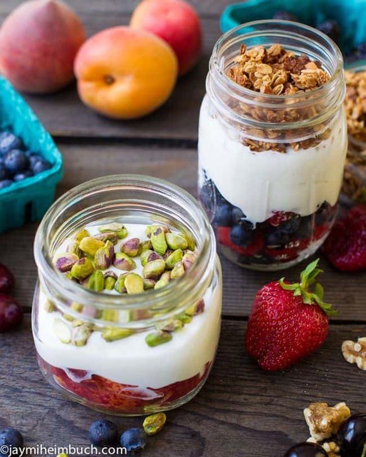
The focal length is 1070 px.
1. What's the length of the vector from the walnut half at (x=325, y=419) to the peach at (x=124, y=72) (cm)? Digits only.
26.3
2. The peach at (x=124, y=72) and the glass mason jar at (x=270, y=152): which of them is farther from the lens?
peach
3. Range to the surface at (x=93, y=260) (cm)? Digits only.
52.5
